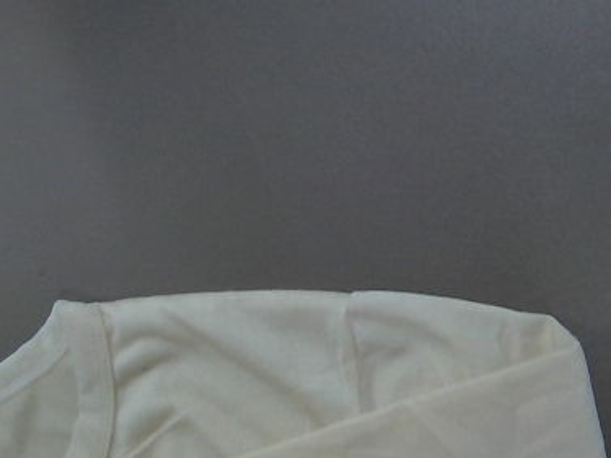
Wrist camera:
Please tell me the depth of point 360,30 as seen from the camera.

302 mm.

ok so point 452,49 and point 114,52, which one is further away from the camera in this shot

Point 114,52.

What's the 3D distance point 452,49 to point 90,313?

190 mm.

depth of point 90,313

337 mm.

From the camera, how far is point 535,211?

277 mm.

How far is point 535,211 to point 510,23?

73 mm.

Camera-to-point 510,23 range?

282 mm.

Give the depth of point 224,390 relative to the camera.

315 mm.

